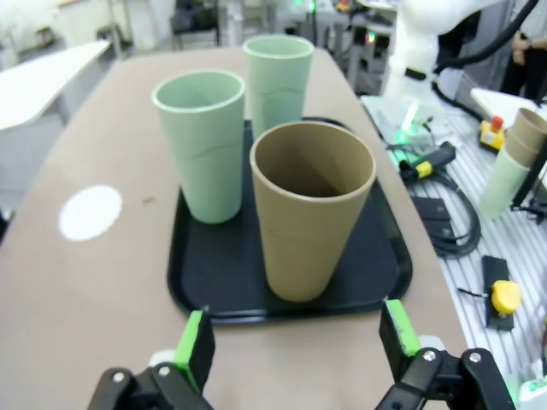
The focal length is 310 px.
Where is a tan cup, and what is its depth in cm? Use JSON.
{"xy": [314, 171], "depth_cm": 26.1}
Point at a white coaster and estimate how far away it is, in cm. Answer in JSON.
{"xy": [91, 211], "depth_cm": 37.7}
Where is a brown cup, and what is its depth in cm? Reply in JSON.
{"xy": [525, 155], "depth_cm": 43.8}
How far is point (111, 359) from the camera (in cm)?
25.4
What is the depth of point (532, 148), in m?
0.42
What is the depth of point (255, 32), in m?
3.25
